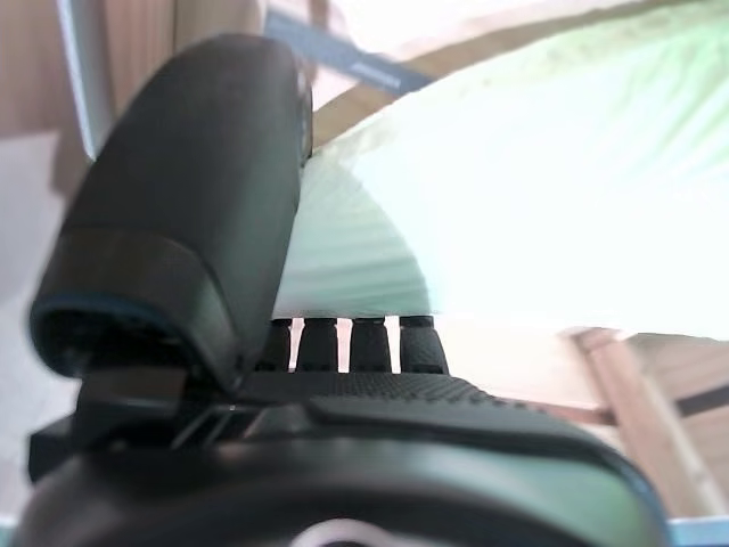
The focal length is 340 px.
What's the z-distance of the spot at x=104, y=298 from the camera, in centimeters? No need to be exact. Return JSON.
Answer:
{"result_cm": 5}
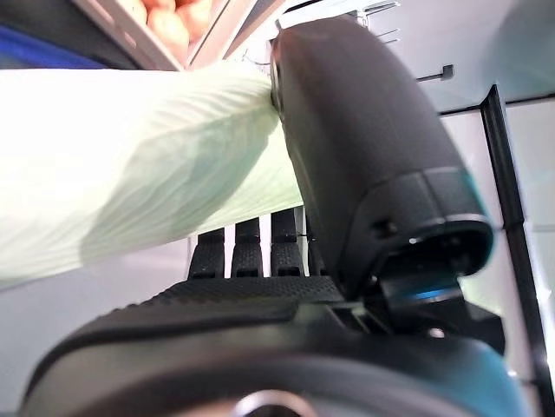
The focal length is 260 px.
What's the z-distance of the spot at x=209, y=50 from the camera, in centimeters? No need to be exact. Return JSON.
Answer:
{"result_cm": 45}
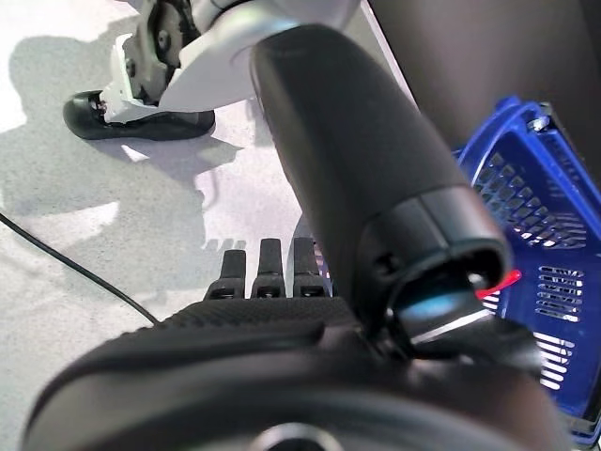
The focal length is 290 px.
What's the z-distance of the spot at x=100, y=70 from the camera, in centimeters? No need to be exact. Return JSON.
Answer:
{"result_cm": 39}
